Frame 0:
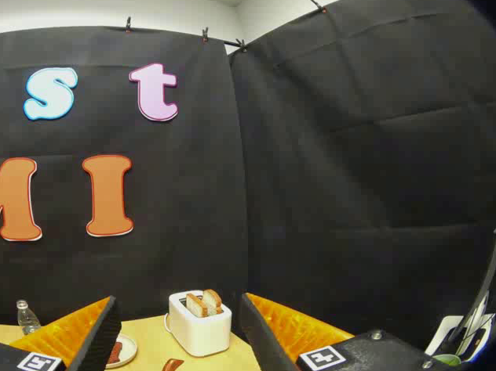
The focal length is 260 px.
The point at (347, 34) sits 0.711m from the camera.
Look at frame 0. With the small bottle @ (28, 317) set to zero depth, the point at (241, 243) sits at 0.659m.
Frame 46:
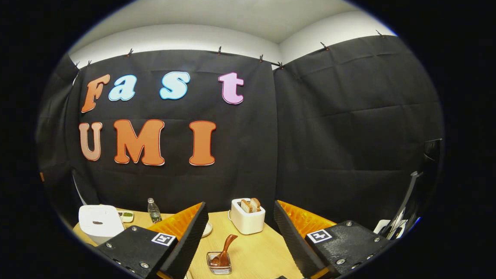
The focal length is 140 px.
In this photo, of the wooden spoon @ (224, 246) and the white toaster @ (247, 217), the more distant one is the white toaster.
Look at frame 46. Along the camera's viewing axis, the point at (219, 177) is 0.843m out.
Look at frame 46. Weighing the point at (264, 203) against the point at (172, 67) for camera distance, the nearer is the point at (172, 67).
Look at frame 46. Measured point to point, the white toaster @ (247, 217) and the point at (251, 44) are 1.987m apart.
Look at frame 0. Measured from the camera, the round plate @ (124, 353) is 0.482m away.
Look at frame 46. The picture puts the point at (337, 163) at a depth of 0.637m.
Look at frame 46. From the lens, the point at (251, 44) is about 1.406m away.
